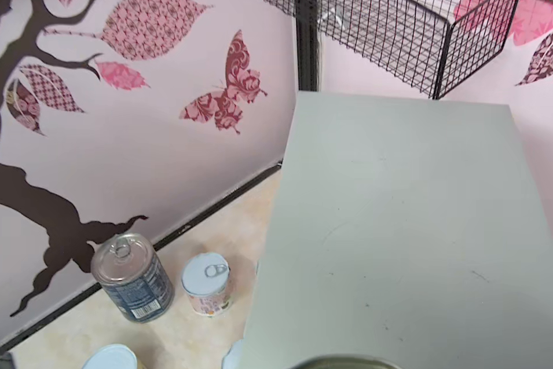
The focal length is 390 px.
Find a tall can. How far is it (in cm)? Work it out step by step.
Pixel: (129, 270)
Edge pixels: (110, 240), (156, 317)
Size in the image = √((156 - 110)² + (317 - 240)²) = 90 px
Real size ≈ 13.1 cm
Depth = focal length × real size / size in the image = 390 × 13.1 / 90 = 56.8 cm
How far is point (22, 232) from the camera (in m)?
0.590
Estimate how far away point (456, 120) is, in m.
0.368
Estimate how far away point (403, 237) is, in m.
0.283
